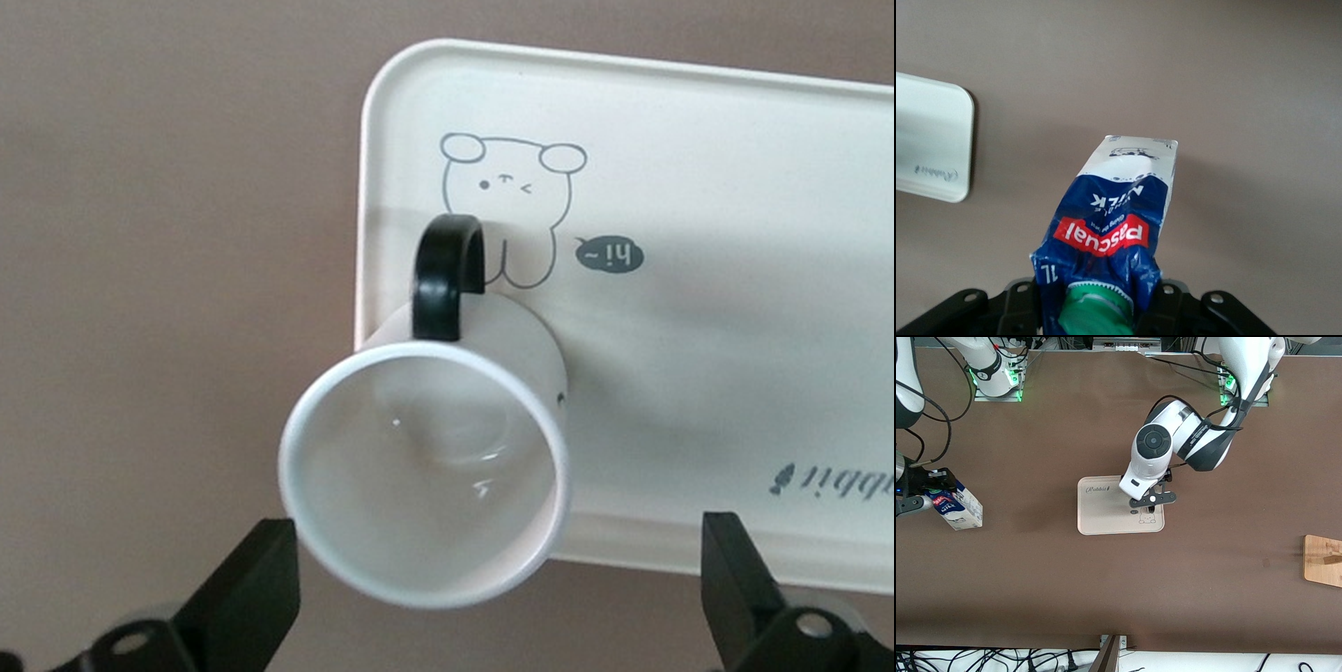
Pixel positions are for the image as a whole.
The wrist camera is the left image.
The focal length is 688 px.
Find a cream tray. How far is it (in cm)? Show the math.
Pixel: (825, 300)
Edges: (696, 571), (750, 73)
Size in the image = √((750 - 696)² + (571 - 73)²) = 501 px
True size ≈ 22.2 cm
Distance from the camera = focal length × true size / size in the image = 688 × 22.2 / 501 = 30.5 cm
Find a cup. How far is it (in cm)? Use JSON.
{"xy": [426, 497], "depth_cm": 27.9}
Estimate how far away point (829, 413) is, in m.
0.303
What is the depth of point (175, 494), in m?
0.325
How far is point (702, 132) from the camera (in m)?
0.275
